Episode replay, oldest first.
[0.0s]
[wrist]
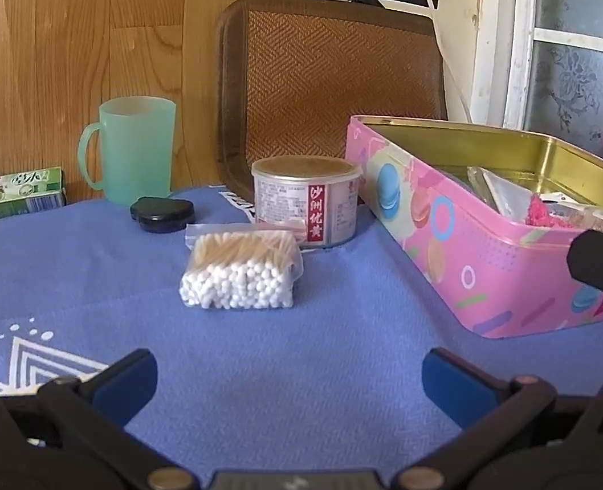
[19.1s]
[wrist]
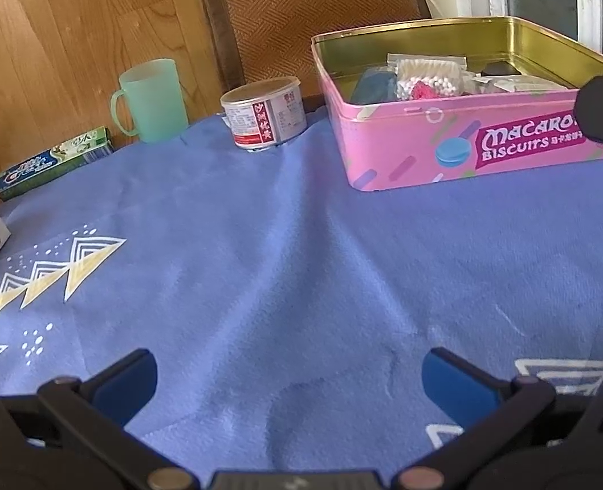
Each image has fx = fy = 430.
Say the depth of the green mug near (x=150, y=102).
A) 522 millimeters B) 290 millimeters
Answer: A
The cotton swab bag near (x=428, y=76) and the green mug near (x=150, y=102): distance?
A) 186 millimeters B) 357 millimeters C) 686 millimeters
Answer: B
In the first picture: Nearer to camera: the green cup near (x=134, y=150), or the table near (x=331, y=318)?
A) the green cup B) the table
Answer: B
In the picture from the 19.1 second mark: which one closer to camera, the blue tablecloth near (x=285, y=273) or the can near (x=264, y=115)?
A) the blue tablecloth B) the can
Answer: A
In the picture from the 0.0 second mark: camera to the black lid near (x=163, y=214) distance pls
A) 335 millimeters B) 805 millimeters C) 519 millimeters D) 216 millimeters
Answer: A
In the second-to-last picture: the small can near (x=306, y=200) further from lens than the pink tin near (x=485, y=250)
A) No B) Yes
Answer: B
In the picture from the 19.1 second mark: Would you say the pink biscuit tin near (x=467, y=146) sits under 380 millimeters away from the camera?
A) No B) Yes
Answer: B
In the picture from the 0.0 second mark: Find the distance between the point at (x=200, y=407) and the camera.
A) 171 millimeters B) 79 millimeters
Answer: A
